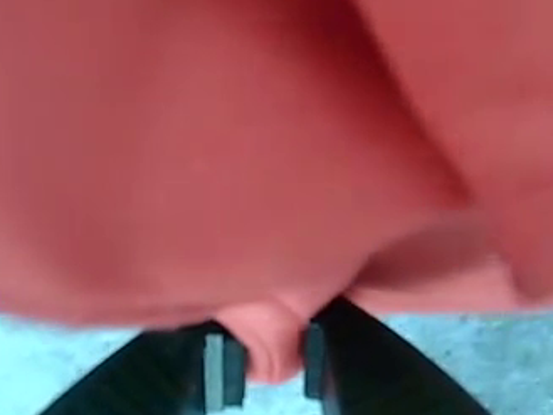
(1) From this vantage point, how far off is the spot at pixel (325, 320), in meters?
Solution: Approx. 0.120 meters.
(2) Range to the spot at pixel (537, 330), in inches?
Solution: Approx. 6.2 inches.
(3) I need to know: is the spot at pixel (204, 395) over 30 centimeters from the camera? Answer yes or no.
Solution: No.
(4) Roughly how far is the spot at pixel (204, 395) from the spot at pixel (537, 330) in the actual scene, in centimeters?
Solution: Approx. 7.7 centimeters.
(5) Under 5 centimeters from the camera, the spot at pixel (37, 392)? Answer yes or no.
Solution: No.
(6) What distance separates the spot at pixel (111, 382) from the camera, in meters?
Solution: Approx. 0.104 meters.
